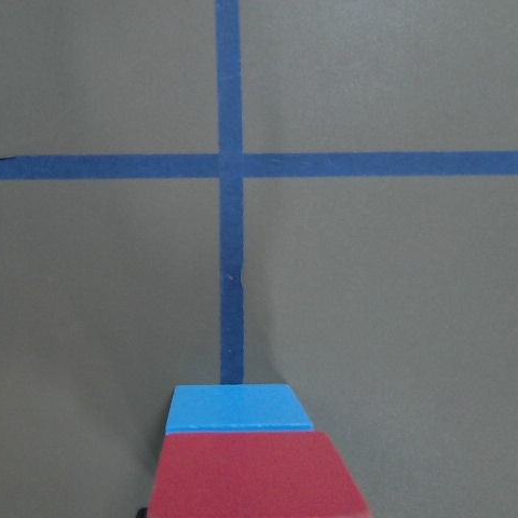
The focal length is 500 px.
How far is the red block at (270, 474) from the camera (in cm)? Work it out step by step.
Physical span: about 5.2 cm
Edges: (157, 474), (350, 474)
Span in pixels = 350 - 157 = 193 px
Depth = focal length * physical span / span in pixels = 500 * 5.2 / 193 = 13.5 cm
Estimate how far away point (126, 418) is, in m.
0.212
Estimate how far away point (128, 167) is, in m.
0.209
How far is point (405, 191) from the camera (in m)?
0.209
